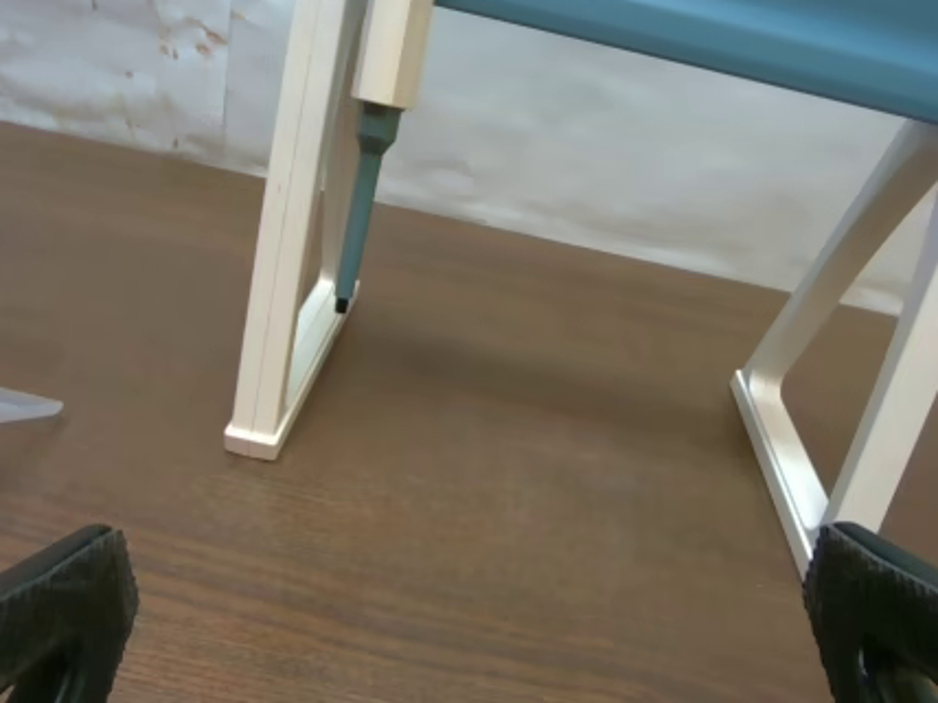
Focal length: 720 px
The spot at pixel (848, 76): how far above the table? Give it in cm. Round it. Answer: about 22 cm
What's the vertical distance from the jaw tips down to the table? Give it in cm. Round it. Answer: about 17 cm
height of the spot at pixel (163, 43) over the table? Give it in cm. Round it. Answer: about 9 cm
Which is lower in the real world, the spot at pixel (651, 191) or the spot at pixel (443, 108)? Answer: the spot at pixel (651, 191)
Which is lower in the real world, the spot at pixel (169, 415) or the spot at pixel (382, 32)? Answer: the spot at pixel (169, 415)
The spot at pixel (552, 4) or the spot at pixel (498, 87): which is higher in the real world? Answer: the spot at pixel (552, 4)
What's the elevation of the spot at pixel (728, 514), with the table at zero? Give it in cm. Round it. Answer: about 0 cm
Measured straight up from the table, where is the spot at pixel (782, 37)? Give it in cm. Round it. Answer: about 22 cm
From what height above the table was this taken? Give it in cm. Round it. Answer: about 25 cm
